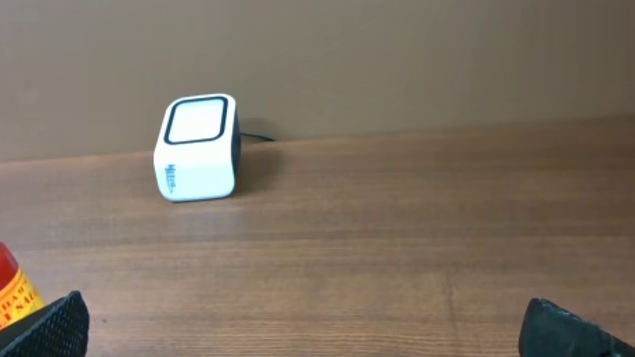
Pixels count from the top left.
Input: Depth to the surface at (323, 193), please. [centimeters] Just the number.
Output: 50.4
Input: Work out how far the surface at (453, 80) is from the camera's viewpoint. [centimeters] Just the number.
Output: 58.5
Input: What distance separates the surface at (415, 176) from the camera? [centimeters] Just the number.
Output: 51.4
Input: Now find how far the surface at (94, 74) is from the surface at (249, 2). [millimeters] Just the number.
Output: 245
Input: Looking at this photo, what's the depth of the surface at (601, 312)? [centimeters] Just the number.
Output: 32.4
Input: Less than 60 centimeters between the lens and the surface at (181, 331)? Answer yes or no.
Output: yes
